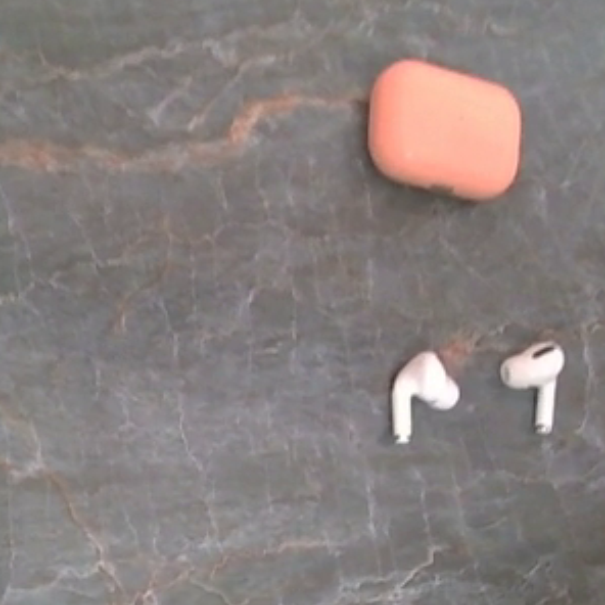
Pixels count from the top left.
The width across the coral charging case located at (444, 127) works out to 0.06 m.
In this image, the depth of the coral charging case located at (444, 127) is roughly 0.29 m.
